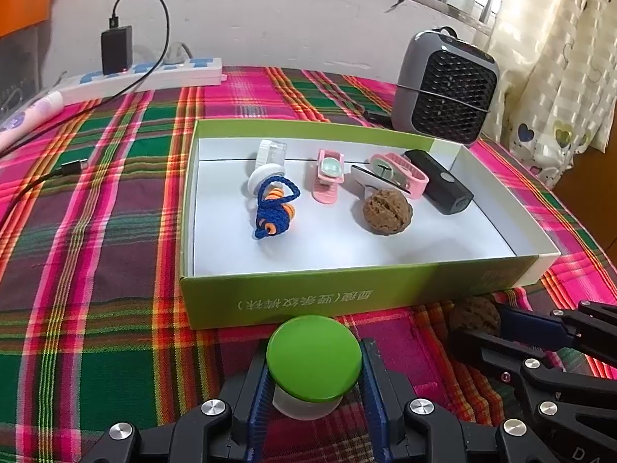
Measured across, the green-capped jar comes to 3.2 centimetres.
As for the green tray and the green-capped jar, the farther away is the green tray.
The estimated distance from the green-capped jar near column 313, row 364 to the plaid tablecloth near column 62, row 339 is 12.0 centimetres.
